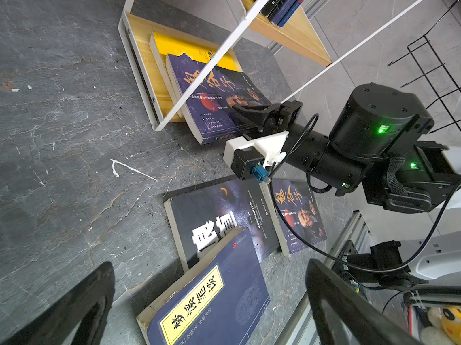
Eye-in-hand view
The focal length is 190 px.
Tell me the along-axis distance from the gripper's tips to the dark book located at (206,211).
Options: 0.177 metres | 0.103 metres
0.177 metres
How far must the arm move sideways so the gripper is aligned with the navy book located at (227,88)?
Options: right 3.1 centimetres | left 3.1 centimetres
right 3.1 centimetres
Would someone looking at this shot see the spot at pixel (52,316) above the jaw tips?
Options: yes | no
no
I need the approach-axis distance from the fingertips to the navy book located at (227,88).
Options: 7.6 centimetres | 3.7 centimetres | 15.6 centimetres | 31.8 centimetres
31.8 centimetres
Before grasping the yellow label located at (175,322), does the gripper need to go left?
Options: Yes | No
Yes
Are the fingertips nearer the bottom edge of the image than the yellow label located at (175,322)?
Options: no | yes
no
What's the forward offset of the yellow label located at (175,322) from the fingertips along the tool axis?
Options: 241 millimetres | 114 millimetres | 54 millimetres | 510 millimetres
54 millimetres
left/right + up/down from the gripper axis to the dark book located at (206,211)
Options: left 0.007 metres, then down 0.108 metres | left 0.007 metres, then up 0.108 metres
left 0.007 metres, then down 0.108 metres
